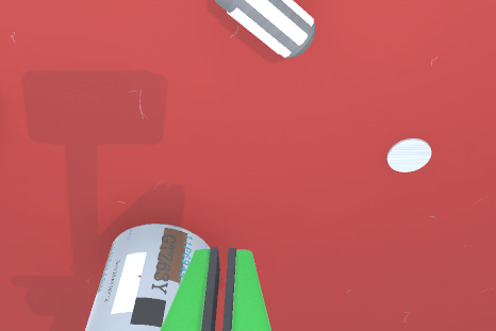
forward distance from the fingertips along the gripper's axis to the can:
67 mm
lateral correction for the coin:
Right
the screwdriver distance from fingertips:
102 mm
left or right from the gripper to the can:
Left
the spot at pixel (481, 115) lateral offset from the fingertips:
Right by 133 mm
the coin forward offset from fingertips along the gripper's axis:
112 mm
